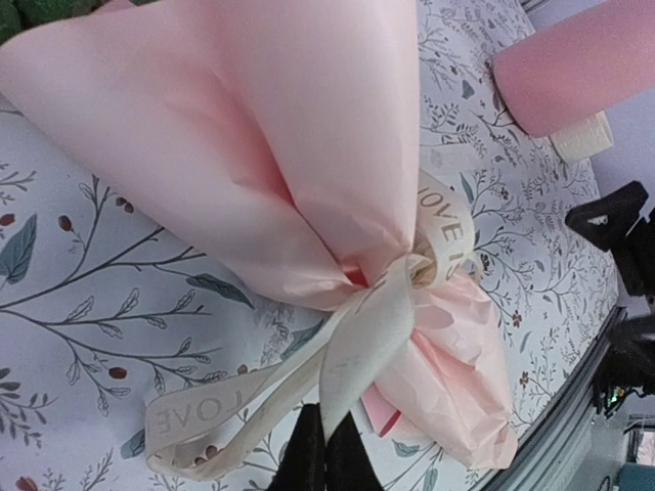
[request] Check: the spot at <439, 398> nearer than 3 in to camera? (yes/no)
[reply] No.
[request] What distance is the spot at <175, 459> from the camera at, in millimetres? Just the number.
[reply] 131
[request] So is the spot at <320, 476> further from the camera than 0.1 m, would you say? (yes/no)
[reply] No.
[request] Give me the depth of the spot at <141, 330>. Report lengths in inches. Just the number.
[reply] 5.5
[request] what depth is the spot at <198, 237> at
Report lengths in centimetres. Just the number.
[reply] 13.8
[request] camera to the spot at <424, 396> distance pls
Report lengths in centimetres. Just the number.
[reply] 15.3
